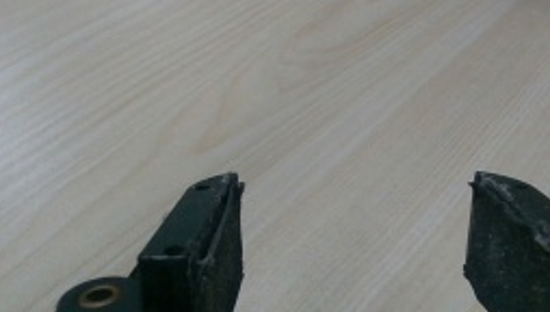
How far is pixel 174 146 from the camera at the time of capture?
223 millimetres

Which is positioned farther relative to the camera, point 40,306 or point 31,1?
point 31,1

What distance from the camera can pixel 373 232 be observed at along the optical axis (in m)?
0.188

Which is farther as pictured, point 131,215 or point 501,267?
point 131,215

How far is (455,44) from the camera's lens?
0.268 metres

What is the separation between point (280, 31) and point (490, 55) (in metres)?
0.122

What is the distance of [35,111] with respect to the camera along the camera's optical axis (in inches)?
9.48

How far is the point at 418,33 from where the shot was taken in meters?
0.276

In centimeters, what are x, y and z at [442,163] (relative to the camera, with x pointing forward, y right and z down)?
(21.1, 7.8, 0.3)

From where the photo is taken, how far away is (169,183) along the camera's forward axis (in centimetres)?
20.9

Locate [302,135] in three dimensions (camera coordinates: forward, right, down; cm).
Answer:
(22.5, 1.3, -1.0)

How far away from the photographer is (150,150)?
22.2cm

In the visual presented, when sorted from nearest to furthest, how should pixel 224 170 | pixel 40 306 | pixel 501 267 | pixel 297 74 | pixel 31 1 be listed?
pixel 501 267
pixel 40 306
pixel 224 170
pixel 297 74
pixel 31 1

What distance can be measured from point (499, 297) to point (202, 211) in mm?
59

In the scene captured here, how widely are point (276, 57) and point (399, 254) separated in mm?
134

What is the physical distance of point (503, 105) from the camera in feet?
0.768

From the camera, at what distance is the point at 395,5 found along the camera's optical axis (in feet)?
0.970

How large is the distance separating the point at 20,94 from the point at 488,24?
265 millimetres

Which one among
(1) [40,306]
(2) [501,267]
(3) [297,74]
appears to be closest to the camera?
(2) [501,267]

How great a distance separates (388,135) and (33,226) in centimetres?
15.8

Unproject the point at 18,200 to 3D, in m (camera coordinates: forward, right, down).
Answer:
(0.206, -0.107, 0.019)

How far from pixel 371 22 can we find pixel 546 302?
0.238 meters

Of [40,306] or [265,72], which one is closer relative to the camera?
[40,306]
